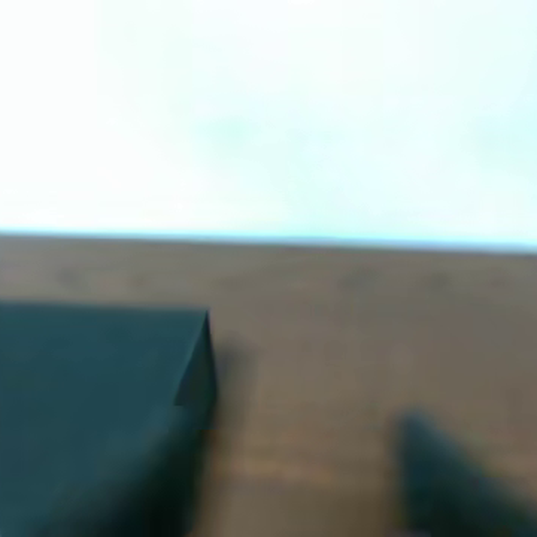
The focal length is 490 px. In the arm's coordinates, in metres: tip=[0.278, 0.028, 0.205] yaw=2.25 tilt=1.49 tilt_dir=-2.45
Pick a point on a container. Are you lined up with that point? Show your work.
Container: at (20, 403)
Going straight down, the gripper lands: below the image
Error right in the image ≈ -0.166 m
Error up in the image ≈ 0.143 m
Image right, in the arm's axes = (cos(yaw), sin(yaw)) = (cos(2.25), sin(2.25)) = (-0.628, 0.778)
Image up, in the arm's axes = (-sin(yaw), cos(yaw)) = (-0.778, -0.628)
Move = error right × image right + error up × image up = -0.166 × (-0.628, 0.778) + 0.143 × (-0.778, -0.628) = (-0.007, -0.219) m
New position = tip + move = (0.278, 0.028) + (-0.007, -0.219) = (0.271, -0.191) m
Length of the move = √((-0.007)² + (-0.219)²) = 0.219 m
Lined up (within 0.02 m)? 0.219 ≥ 0.02, so no
